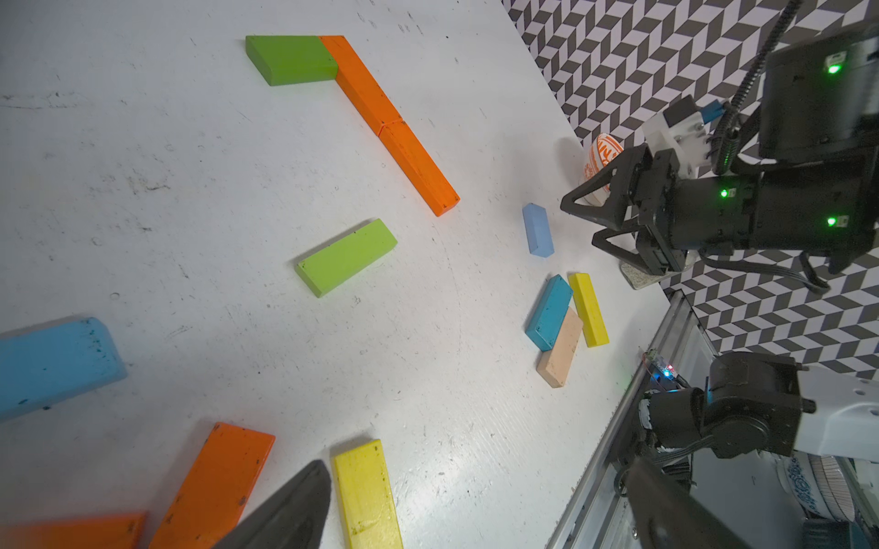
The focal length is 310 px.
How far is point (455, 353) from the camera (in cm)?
27.0
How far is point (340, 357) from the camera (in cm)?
21.4
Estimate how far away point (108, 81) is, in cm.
18.9
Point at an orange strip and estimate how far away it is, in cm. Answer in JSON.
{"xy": [206, 509], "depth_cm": 14.7}
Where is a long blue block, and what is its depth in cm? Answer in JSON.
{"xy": [545, 325], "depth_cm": 32.9}
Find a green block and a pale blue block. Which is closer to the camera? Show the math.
Green block: at (291, 60), depth ~ 25.3 cm
Pale blue block: at (541, 248), depth ~ 37.9 cm
Comparison: 25.3 < 37.9
Closer to the camera: green block
